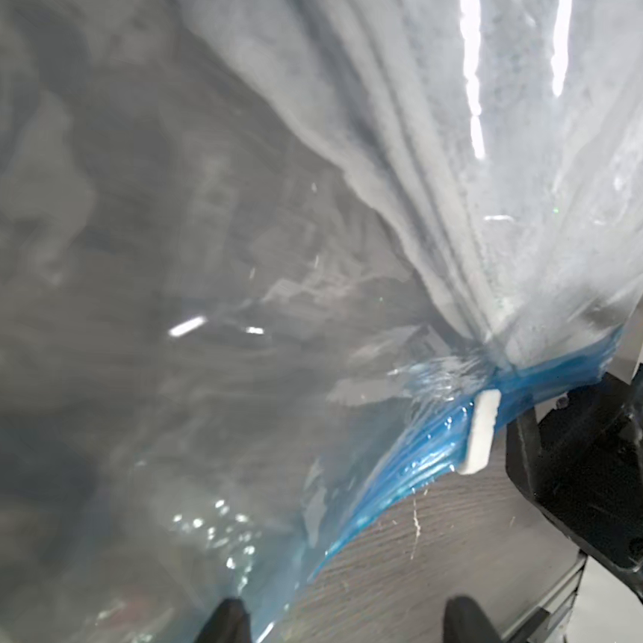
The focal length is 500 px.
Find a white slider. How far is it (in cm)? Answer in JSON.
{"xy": [479, 432], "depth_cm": 18.2}
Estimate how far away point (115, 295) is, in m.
0.089
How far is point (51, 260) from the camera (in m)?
0.080
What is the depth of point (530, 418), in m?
0.213
